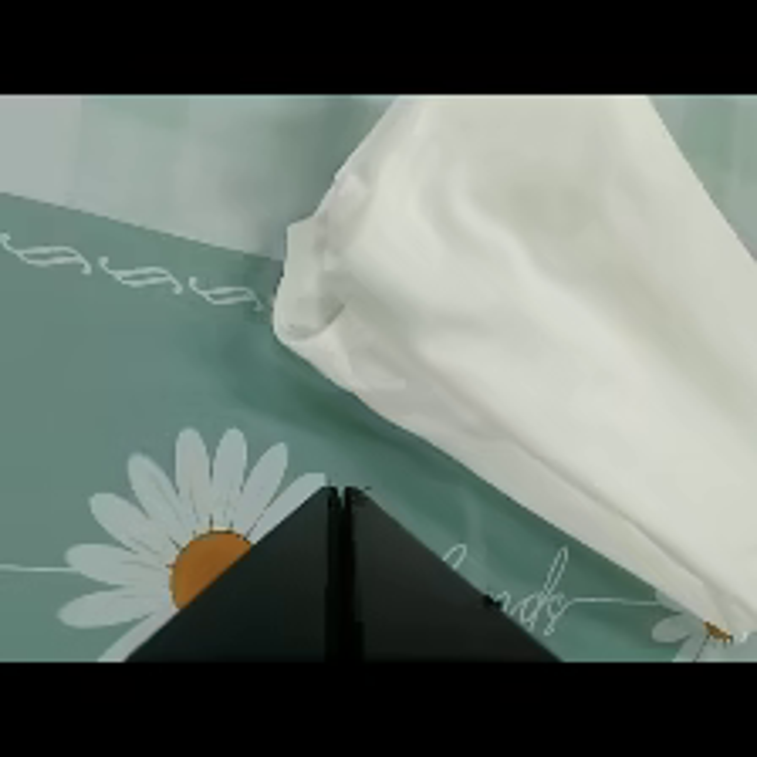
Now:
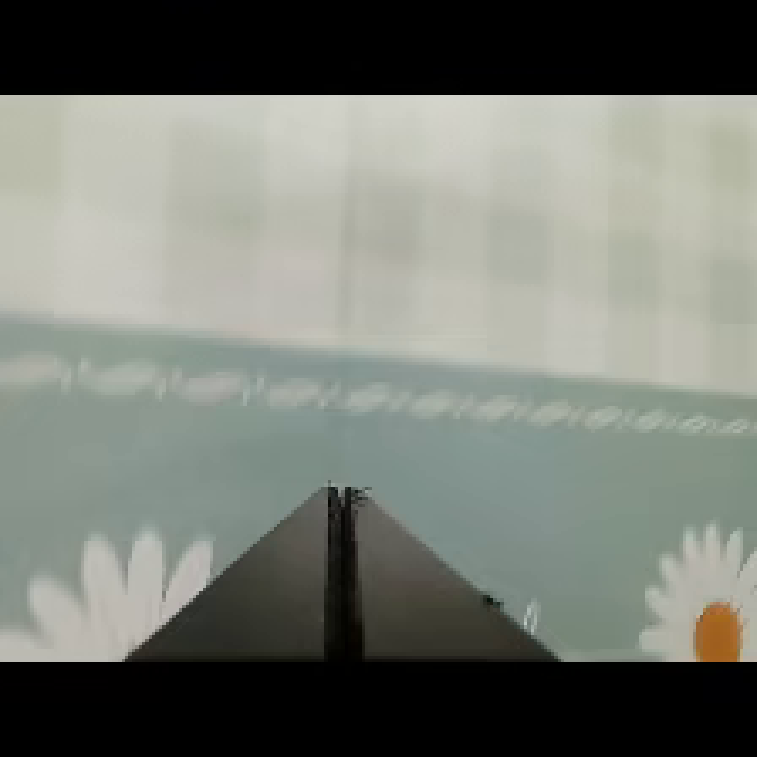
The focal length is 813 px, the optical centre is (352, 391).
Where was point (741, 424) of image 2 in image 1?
out of view
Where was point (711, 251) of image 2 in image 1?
out of view
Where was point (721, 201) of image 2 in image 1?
out of view
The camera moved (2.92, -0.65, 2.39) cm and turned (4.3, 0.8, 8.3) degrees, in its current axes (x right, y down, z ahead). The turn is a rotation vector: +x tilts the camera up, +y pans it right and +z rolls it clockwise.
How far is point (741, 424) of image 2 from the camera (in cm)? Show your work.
Match in image 1: out of view, so can't triangulate
Estimated depth ≈ 46.8 cm
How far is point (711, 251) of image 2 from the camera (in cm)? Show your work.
Match in image 1: out of view, so can't triangulate
Estimated depth ≈ 46.4 cm
